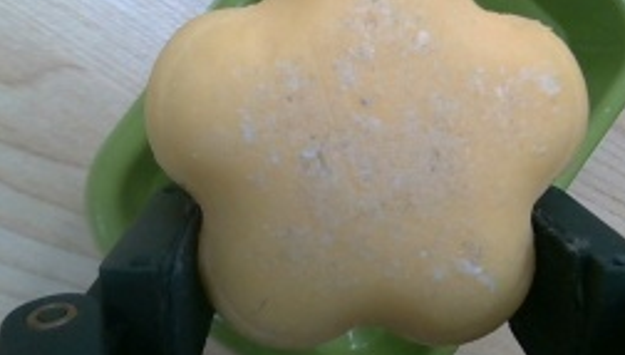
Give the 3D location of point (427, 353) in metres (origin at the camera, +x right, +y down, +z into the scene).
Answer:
(0.028, 0.043, 0.129)

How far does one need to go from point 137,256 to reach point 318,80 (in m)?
0.034

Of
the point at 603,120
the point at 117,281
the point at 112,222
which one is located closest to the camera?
the point at 117,281

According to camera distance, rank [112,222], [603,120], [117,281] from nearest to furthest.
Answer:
[117,281]
[112,222]
[603,120]

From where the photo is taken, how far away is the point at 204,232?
0.272 ft

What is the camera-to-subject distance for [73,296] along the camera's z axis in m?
0.073

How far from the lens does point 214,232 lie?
8.1 cm

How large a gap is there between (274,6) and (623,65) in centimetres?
10.3

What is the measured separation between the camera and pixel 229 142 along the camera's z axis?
0.074 metres

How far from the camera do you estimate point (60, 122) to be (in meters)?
0.146

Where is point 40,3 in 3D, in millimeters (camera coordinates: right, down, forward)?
(-72, -46, 145)

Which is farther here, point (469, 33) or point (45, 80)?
point (45, 80)

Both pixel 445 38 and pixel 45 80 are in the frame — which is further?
pixel 45 80

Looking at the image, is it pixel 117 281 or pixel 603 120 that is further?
pixel 603 120

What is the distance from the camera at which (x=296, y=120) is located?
2.91 inches

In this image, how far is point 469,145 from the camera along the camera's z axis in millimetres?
76

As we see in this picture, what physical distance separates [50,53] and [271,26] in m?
0.095

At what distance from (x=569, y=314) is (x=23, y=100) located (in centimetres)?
13.8

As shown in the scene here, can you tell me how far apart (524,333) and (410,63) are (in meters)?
0.049

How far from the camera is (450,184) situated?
7.6cm

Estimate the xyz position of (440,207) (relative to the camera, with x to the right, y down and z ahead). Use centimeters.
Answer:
(1.8, 0.4, 7.7)

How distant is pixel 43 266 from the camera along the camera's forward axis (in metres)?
0.145

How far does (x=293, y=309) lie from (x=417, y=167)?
0.027 metres
